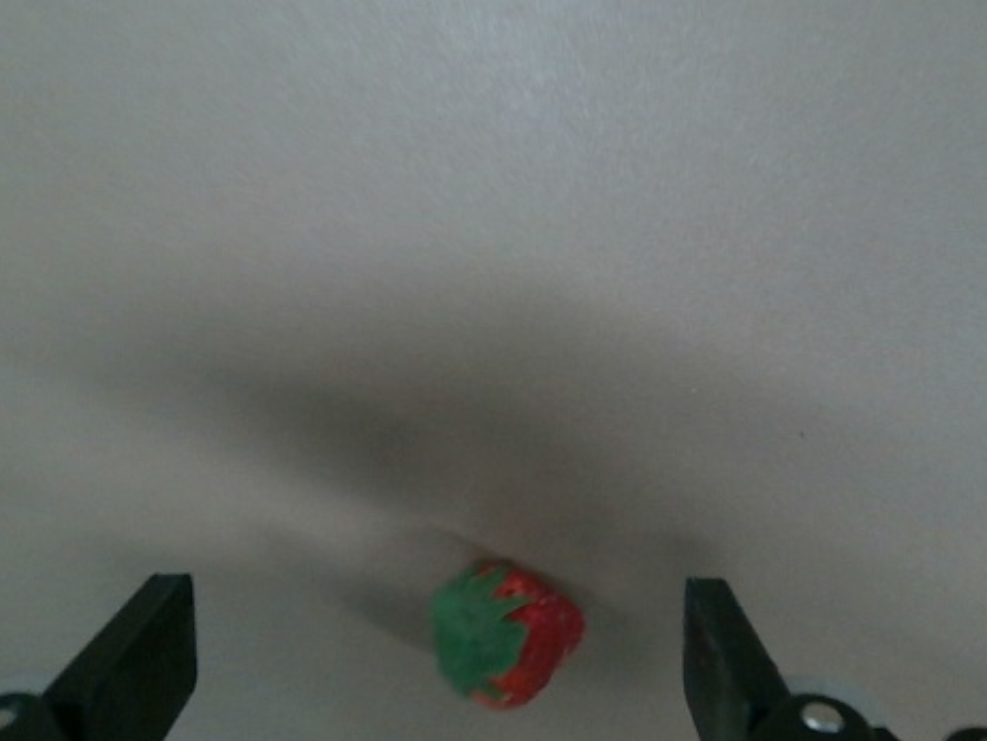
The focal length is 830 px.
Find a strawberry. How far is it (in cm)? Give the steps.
Location: (509, 626)
Endpoints: (441, 587), (550, 676)
Span in pixels = √((550 - 441)² + (676 - 587)²) = 141 px
Real span ≈ 3.2 cm
Depth = focal length · real span / span in pixels = 830 · 3.2 / 141 = 18.8 cm
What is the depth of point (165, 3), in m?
0.19
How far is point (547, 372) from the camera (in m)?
0.20
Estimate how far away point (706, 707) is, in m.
0.13
